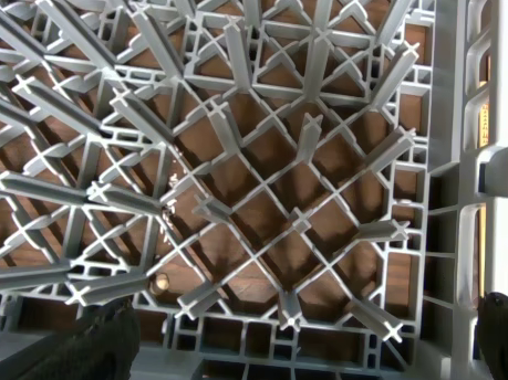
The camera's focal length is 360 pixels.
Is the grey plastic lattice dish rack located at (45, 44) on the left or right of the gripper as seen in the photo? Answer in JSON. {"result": "left"}
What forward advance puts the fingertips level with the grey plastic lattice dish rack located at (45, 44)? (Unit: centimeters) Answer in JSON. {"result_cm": 22.5}
